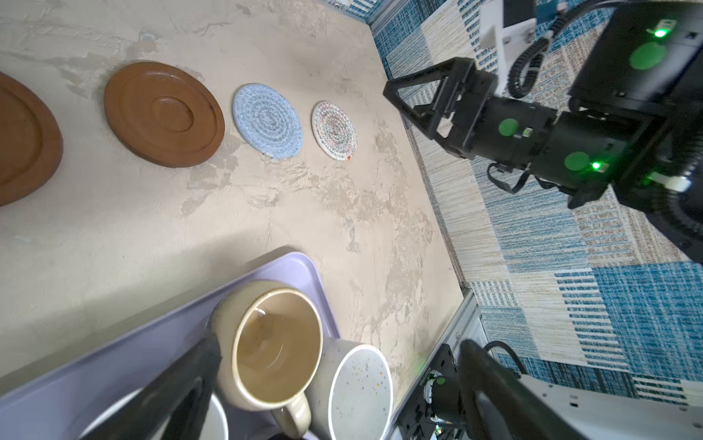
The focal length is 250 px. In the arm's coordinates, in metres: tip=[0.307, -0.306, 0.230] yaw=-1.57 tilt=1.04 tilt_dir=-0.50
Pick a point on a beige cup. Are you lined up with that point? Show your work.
Beige cup: pixel (274, 343)
Where the gripper would land if lowered straight down: (229, 339)
Gap right in the picture ≈ 0.070 m
Gap up in the picture ≈ -0.008 m
Picture right, in the arm's axes = (cos(yaw), sin(yaw)) = (cos(-1.57), sin(-1.57)) = (0.001, -1.000)
Picture up, in the arm's axes = (-sin(yaw), cos(yaw)) = (1.000, 0.001)
Move = gap right · picture right + gap up · picture up = 0.070 · (0.001, -1.000) + (-0.008) · (1.000, 0.001) = (-0.008, -0.070) m
Goal = tip + move = (0.307, -0.306) + (-0.008, -0.070) = (0.299, -0.376) m
Distance to move = √((-0.008)² + (-0.070)²) = 0.070 m
Lined up (within 0.02 m)? 0.070 ≥ 0.02, so no
